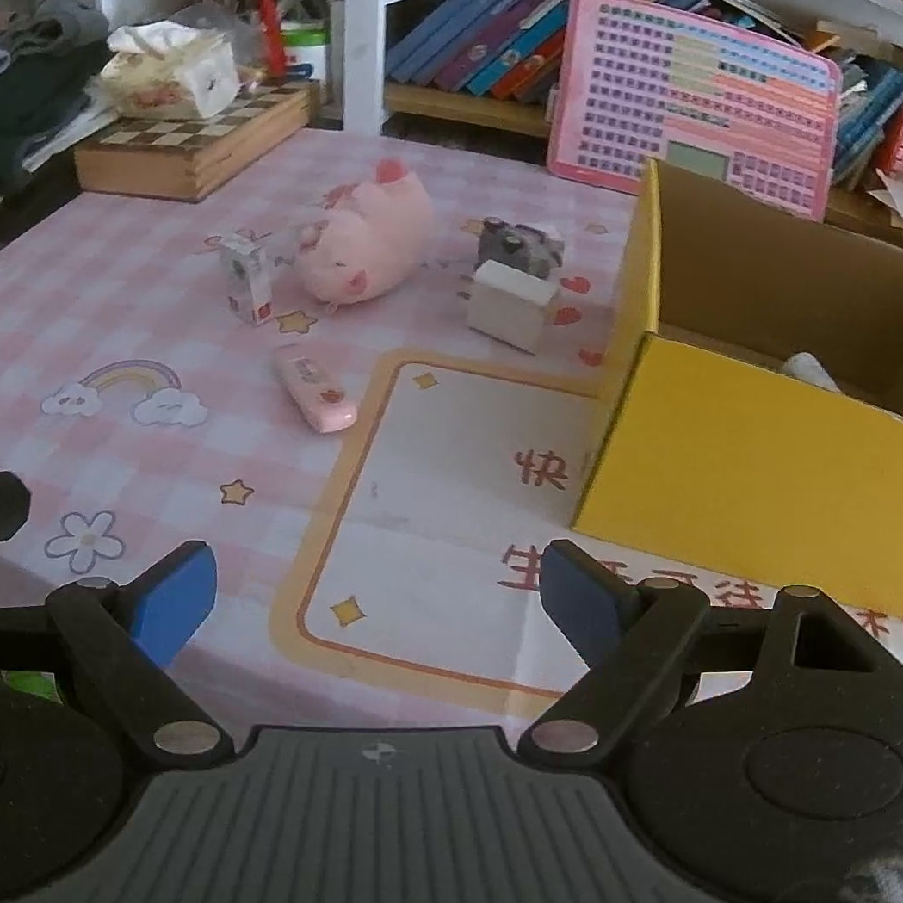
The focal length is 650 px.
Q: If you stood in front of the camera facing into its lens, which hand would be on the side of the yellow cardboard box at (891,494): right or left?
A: Left
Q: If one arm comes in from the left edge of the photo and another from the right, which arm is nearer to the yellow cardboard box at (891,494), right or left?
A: Right
